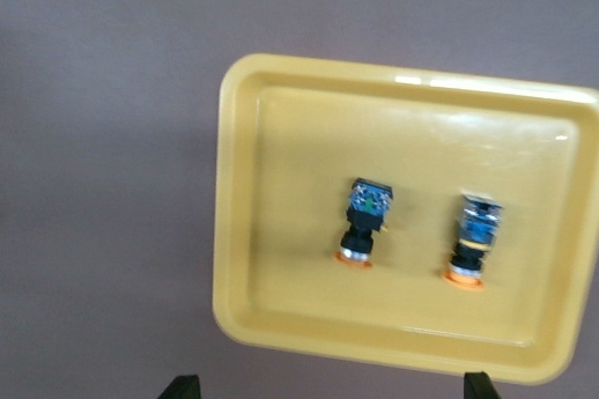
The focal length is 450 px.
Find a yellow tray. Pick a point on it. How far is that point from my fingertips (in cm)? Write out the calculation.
Where the fingertips would meet: pixel (332, 381), depth ≈ 16.4 cm
Yellow tray: pixel (307, 126), depth ≈ 40.4 cm
Ahead = object depth - fingertip depth = 40.4 - 16.4 = 24.0 cm
Right of the fingertips ≈ -3.9 cm
Down from the fingertips ≈ -14.2 cm
Straight-line distance = sqrt(ahead^2 + right^2 + down^2) = sqrt(24.0^2 + (-3.9)^2 + (-14.2)^2) = 28.2 cm
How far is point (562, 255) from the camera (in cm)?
39.9
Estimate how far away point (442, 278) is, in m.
0.42
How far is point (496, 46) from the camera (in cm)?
37.4
